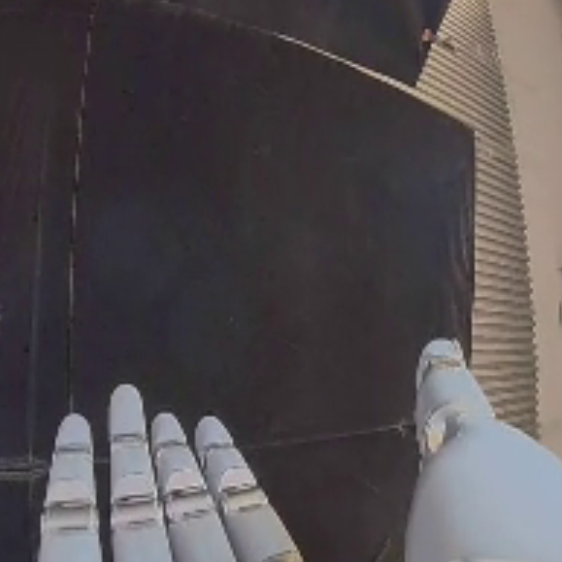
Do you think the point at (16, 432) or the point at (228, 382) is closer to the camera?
point at (16, 432)
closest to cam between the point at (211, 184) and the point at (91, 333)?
point at (91, 333)
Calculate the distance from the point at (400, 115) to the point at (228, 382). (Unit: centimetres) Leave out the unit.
78.3
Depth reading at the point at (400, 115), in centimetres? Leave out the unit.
109.9
